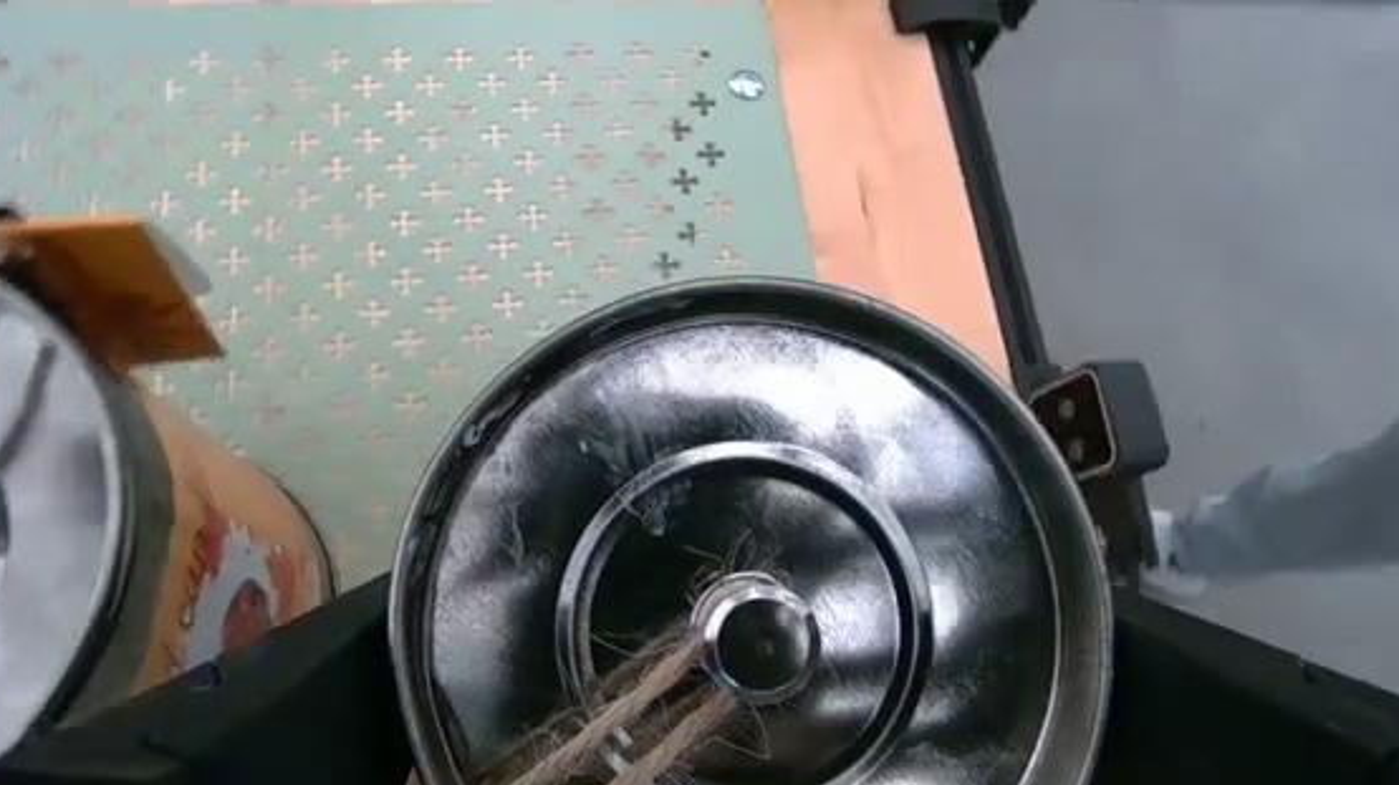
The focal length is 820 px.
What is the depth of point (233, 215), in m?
0.204
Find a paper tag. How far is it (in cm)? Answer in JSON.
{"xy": [102, 268], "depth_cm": 12.0}
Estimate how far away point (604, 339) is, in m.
0.091
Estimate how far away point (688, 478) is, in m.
0.091
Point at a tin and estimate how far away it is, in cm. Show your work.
Pixel: (751, 468)
Edges: (392, 594), (1107, 594)
Size in pixels = 1107 - 392 = 715 px
Real size ≈ 7.7 cm
Depth = focal length · real size / size in pixels = 820 · 7.7 / 715 = 8.8 cm
